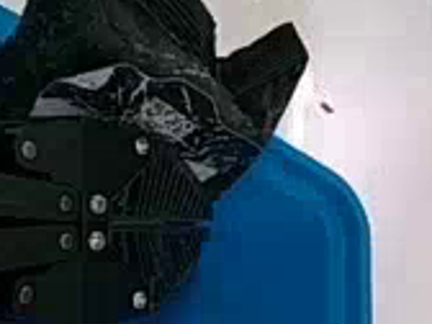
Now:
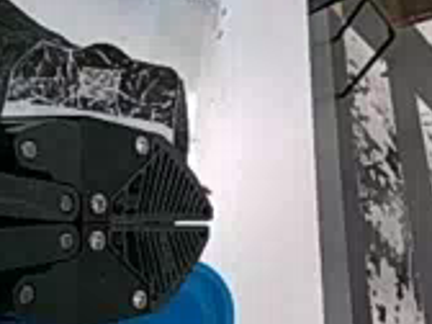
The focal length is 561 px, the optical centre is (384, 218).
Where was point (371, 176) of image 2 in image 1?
out of view
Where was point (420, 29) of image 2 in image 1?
out of view
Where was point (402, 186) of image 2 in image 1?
out of view
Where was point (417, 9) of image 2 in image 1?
out of view
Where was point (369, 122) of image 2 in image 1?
out of view
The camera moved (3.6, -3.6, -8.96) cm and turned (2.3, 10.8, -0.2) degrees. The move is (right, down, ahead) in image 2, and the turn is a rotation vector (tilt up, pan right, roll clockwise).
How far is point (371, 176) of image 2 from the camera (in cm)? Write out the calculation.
In image 1: out of view, so can't triangulate
Estimated depth ≈ 246.7 cm
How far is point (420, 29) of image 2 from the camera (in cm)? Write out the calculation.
In image 1: out of view, so can't triangulate
Estimated depth ≈ 412.6 cm
